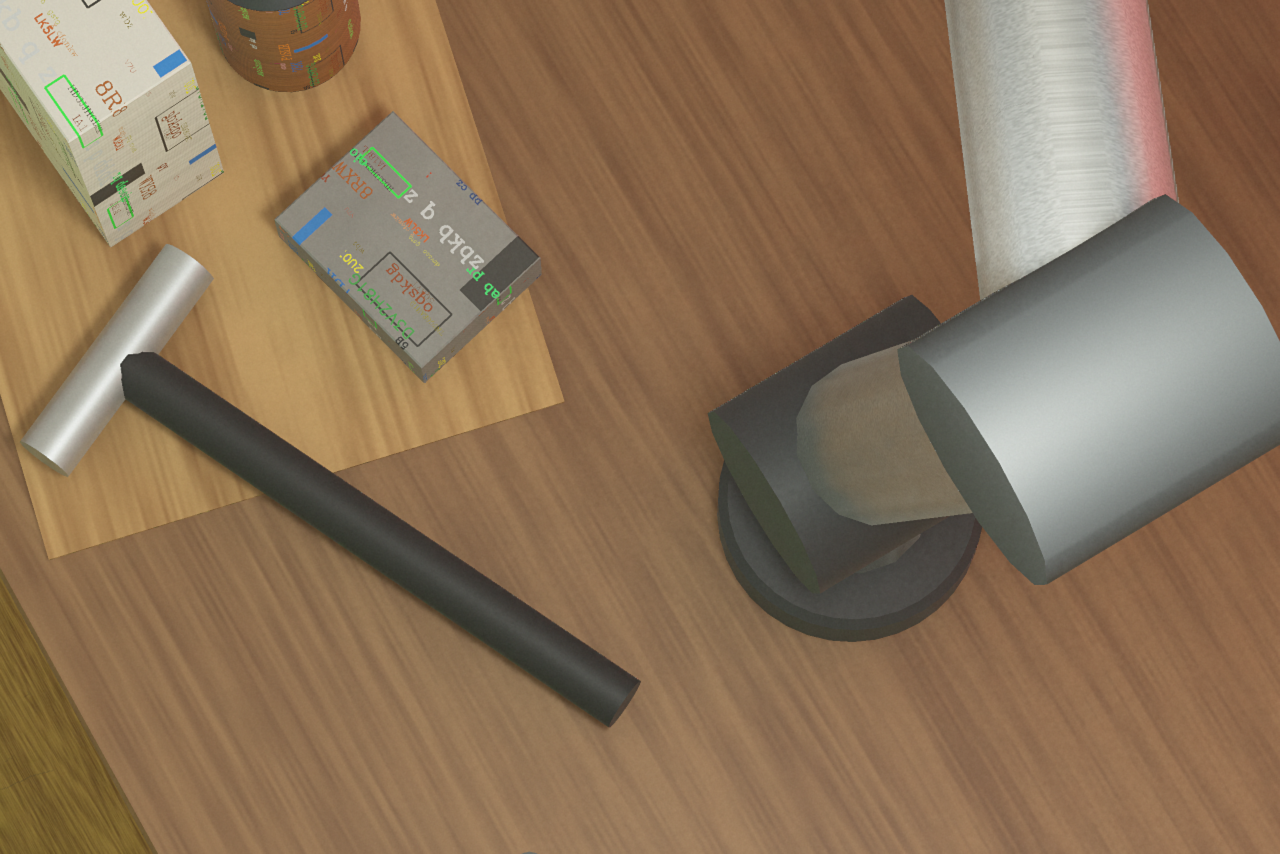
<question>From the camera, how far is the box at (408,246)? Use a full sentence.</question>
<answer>The distance between the lens and the box at (408,246) is 2.08 m.</answer>
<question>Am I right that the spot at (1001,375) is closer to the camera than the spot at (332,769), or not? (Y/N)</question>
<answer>Y</answer>
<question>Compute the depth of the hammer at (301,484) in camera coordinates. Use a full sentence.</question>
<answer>The hammer at (301,484) lies at roughly 2.06 m from the camera.</answer>
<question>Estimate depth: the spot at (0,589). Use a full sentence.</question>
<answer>In camera coordinates, the spot at (0,589) has a depth of 2.94 m.</answer>
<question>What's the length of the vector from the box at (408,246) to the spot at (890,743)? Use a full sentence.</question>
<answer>The segment joining the box at (408,246) and the spot at (890,743) has a length of 0.31 m.</answer>
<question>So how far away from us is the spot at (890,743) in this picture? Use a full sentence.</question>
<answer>The camera sees the spot at (890,743) at a depth of 2.06 m.</answer>
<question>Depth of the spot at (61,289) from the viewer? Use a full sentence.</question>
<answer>In camera coordinates, the spot at (61,289) has a depth of 2.11 m.</answer>
